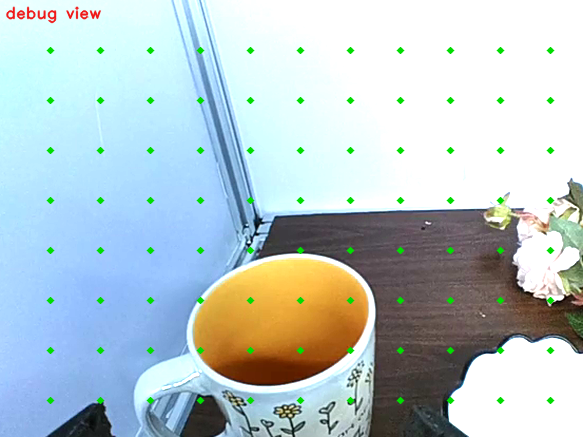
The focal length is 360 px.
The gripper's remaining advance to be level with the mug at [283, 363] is 105 mm.
